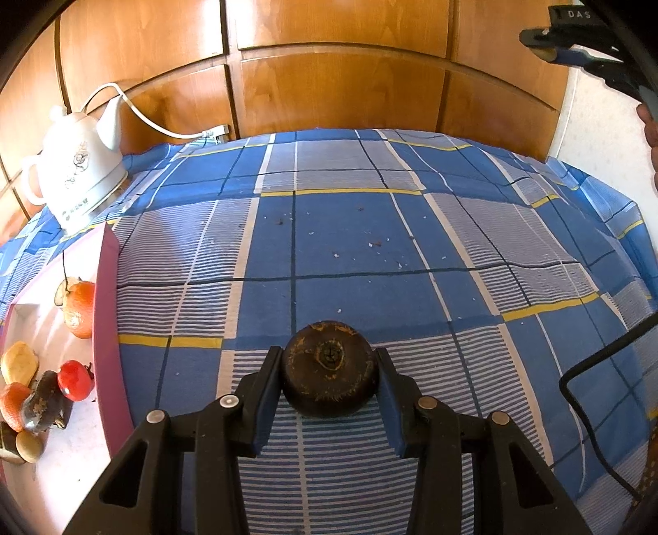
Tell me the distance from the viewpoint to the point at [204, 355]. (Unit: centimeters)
roughly 13 centimeters
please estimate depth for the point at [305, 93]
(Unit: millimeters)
roughly 334 millimeters
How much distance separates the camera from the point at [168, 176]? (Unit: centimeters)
roughly 27 centimeters
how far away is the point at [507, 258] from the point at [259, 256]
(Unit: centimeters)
roughly 21 centimeters
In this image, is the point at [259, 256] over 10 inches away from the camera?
no
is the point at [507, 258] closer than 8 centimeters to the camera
no
